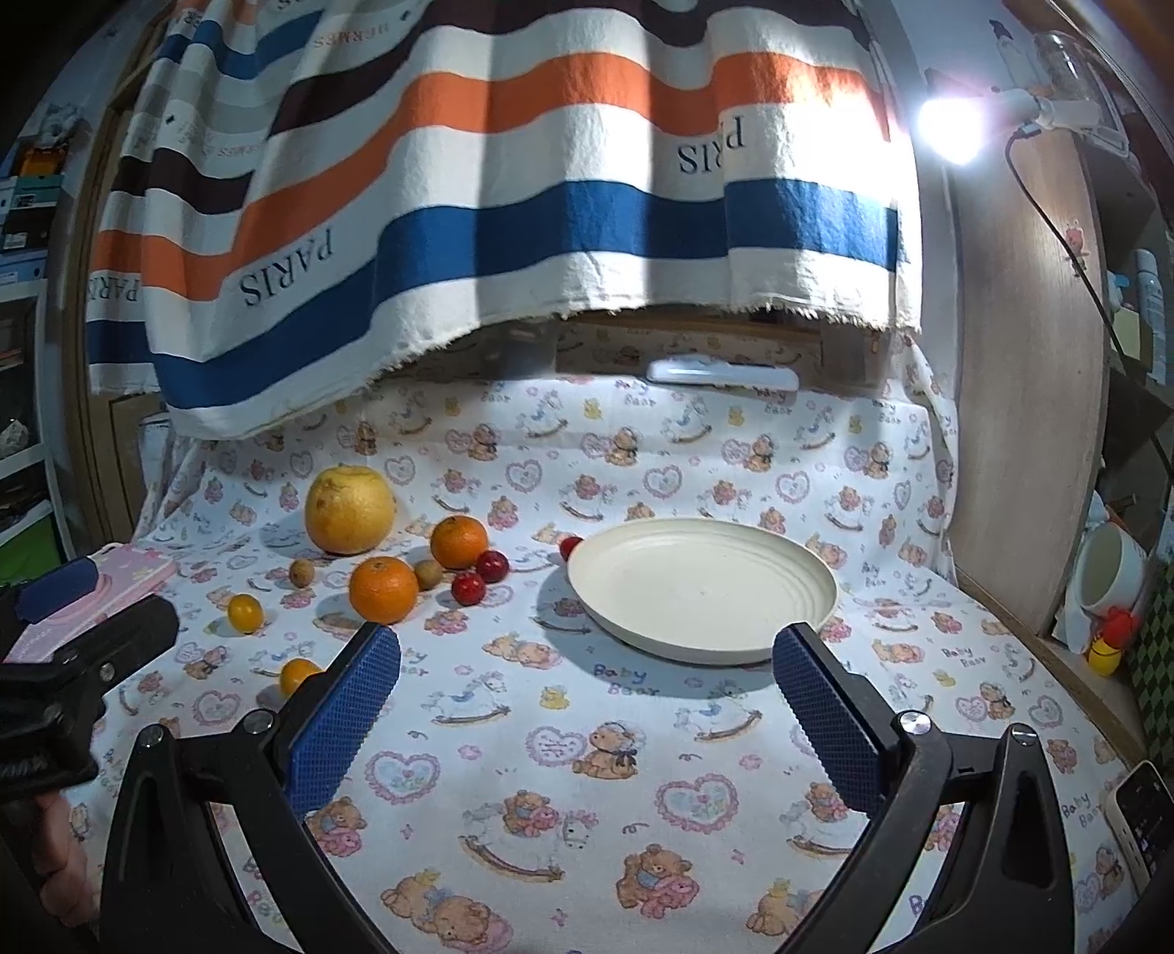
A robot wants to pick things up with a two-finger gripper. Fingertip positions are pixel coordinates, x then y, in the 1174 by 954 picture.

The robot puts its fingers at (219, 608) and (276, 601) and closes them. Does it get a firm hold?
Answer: No

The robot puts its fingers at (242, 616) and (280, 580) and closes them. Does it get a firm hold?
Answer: No

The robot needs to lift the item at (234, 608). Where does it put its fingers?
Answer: [[226, 617], [274, 627]]

